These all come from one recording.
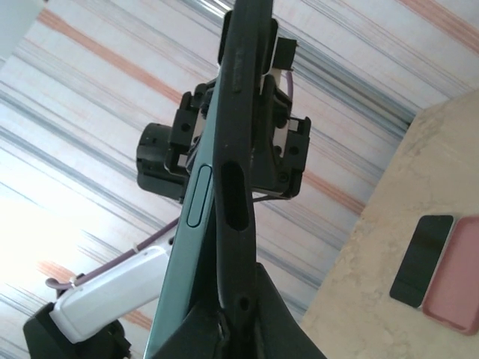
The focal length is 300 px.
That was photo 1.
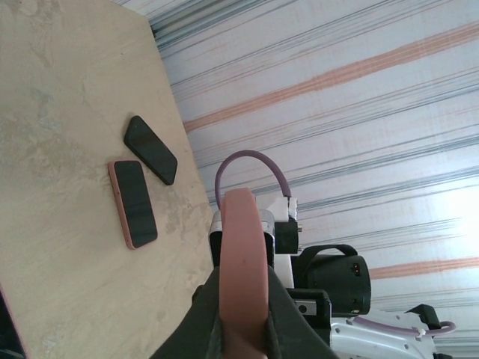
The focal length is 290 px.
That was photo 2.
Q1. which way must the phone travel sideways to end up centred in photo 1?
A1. left

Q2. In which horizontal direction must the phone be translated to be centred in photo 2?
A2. right

